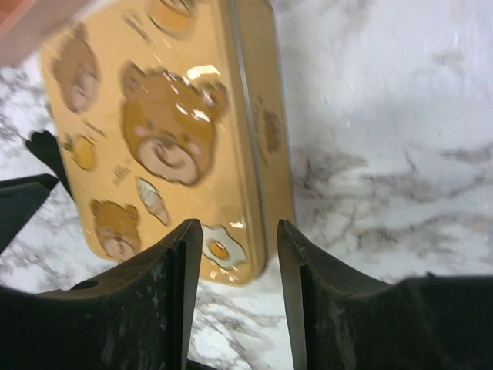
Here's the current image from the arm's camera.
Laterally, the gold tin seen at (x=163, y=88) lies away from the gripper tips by 1.7 inches to the left.
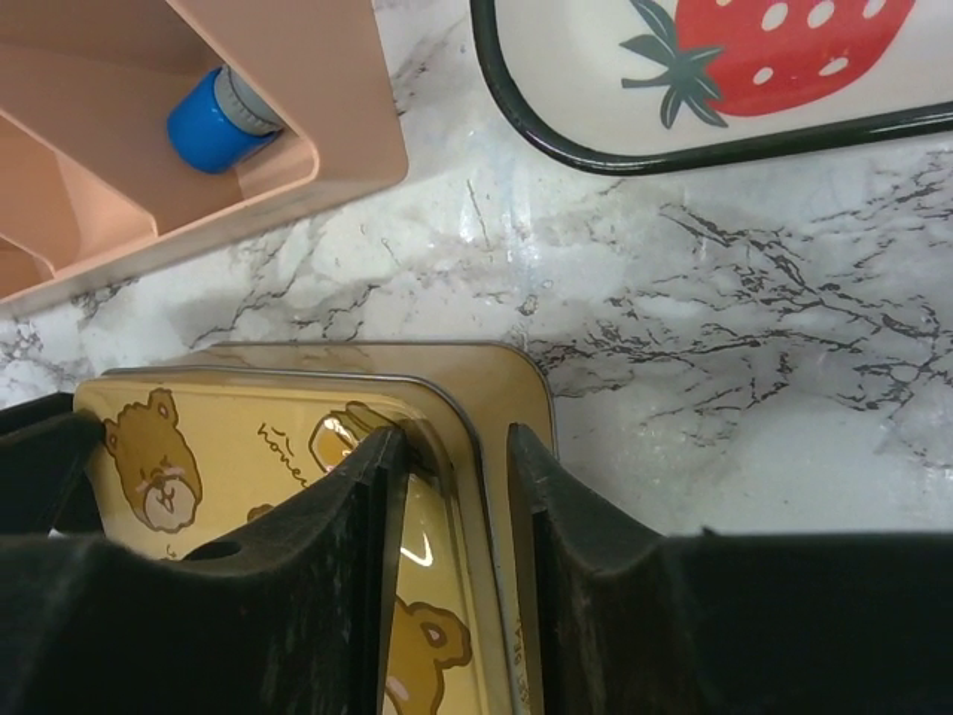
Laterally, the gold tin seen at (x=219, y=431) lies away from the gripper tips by 3.0 inches to the left.
